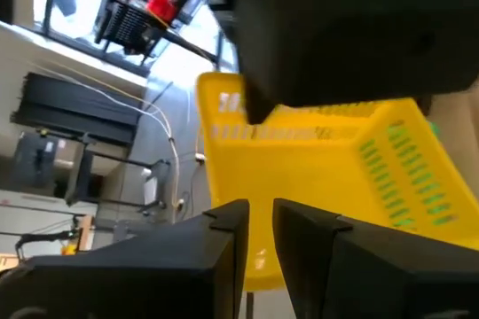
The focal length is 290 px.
1. Tell me the gap between the fingertips and the yellow basket seen at (351, 159). Report lengths in mm.
161
